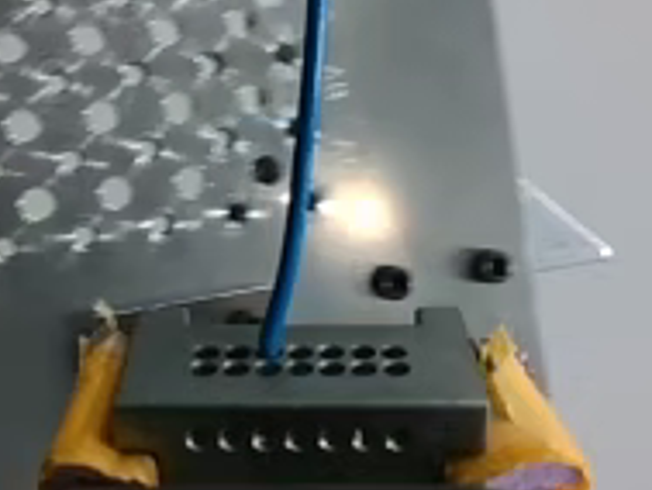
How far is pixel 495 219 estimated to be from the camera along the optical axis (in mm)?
293

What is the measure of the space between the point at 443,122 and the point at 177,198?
0.252 ft

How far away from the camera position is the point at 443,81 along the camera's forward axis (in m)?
0.287

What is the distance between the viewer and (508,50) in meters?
0.307

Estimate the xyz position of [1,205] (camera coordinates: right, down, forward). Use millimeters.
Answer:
(-81, -10, 256)

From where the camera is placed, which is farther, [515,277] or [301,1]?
[515,277]

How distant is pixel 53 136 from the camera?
0.258 m

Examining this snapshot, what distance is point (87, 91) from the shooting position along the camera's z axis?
10.25 inches

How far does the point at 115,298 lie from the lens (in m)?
0.265

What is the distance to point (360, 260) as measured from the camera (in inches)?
11.13

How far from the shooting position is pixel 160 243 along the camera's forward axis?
267 mm

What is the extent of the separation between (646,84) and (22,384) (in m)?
0.203

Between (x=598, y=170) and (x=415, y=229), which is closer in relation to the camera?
(x=415, y=229)

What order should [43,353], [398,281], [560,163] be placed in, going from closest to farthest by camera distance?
1. [43,353]
2. [398,281]
3. [560,163]

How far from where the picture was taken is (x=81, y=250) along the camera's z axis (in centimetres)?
26.2

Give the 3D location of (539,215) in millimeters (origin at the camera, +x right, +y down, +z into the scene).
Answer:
(64, -9, 313)

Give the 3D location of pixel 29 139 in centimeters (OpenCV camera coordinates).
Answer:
(-7.4, -2.6, 25.7)

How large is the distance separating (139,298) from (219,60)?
0.215ft

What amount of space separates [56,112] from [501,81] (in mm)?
122

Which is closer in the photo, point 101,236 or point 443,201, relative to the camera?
point 101,236

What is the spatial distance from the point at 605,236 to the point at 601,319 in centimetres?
2.6

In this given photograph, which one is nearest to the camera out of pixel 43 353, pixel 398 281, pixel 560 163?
pixel 43 353
